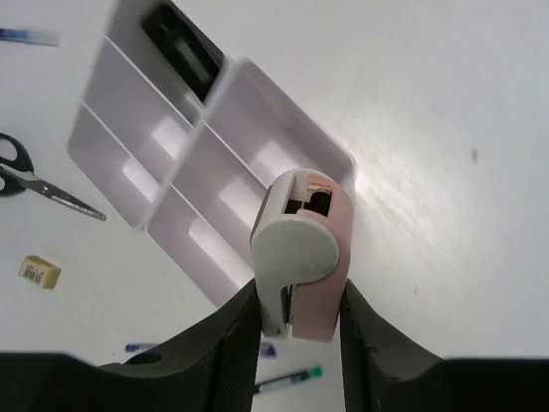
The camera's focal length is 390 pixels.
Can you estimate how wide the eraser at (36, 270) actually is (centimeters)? 2.5
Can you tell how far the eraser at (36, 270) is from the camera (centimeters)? 38.2
